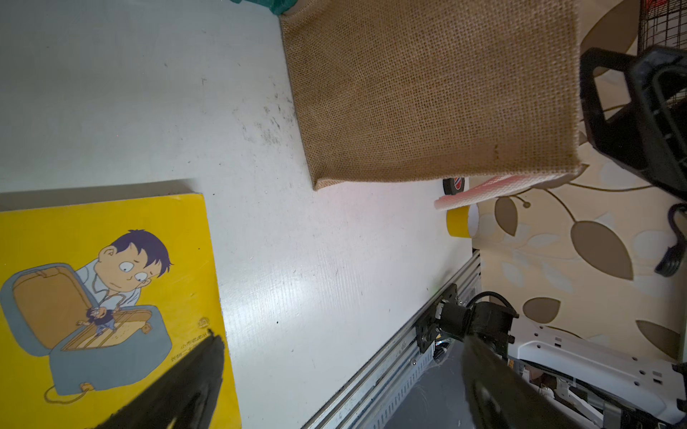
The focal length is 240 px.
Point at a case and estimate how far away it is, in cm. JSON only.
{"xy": [84, 365], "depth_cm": 16.3}
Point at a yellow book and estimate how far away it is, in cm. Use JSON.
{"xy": [111, 294], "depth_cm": 17.1}
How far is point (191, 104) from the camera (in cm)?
21.5
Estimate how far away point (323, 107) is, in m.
0.27
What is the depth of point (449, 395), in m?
0.62
